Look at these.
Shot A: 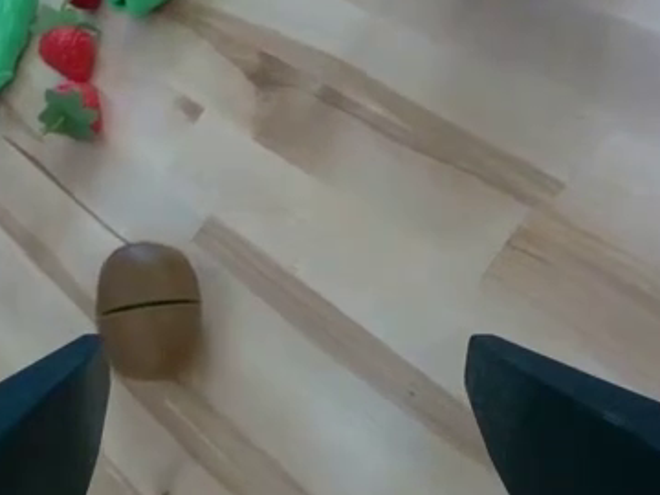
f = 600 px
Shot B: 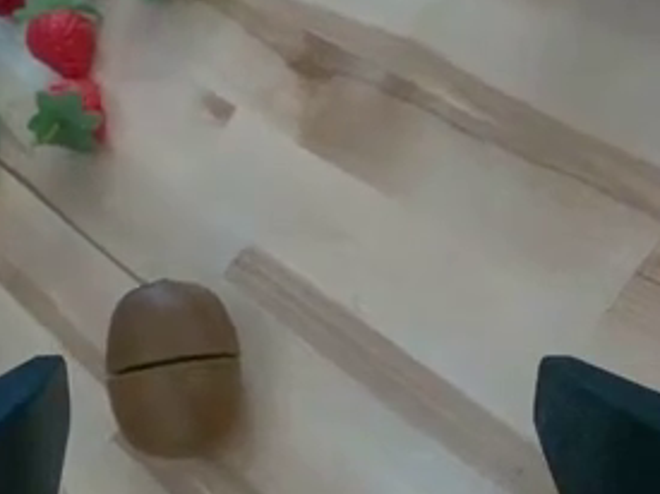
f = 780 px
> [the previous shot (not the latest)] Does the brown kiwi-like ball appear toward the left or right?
Left
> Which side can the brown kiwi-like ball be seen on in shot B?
Left
